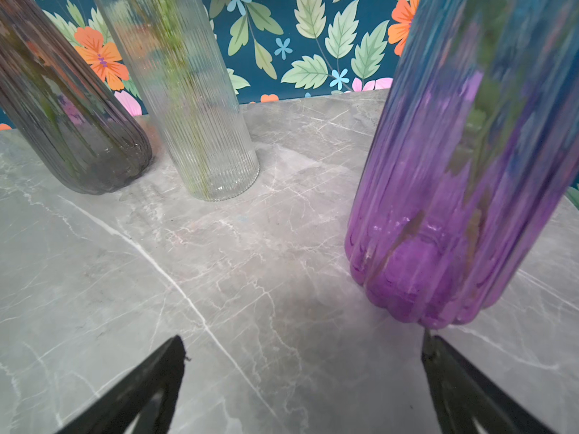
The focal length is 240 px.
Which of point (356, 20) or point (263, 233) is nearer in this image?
point (263, 233)

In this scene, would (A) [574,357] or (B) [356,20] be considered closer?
(A) [574,357]

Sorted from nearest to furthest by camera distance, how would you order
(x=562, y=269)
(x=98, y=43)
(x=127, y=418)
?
(x=127, y=418) → (x=562, y=269) → (x=98, y=43)

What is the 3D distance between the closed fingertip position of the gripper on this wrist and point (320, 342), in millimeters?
83

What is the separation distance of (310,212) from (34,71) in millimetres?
268

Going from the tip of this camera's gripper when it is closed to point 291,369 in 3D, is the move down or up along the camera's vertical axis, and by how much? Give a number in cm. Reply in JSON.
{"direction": "down", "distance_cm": 4.6}

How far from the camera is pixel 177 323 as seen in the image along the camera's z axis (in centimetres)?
19.3

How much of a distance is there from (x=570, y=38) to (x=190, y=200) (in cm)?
28.6

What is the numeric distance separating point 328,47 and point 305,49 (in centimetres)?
3.5

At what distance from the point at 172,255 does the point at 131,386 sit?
175 millimetres

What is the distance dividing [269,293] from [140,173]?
0.232m

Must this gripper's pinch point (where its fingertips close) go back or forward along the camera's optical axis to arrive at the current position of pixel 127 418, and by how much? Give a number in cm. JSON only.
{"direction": "back", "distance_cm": 2.6}

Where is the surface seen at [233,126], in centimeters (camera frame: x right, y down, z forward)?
(-5.4, -8.5, 24.2)

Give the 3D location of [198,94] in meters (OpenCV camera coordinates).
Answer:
(-0.075, -0.096, 0.203)

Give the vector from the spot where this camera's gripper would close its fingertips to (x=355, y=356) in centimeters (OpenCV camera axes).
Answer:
(4.0, 3.9, 6.6)

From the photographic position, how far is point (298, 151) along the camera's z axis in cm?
30.6

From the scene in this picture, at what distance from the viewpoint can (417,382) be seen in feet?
0.487

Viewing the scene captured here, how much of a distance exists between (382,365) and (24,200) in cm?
42.6

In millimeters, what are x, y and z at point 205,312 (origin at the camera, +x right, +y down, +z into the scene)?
(-64, 69, 195)

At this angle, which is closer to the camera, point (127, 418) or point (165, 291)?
point (127, 418)

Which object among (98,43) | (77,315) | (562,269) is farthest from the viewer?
(98,43)

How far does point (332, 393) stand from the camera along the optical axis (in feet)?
0.498

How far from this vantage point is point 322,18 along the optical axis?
347mm

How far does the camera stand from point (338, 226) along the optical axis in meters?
0.228

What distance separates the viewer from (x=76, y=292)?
22.2 centimetres

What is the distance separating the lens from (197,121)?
0.711ft

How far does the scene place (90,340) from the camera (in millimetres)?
195
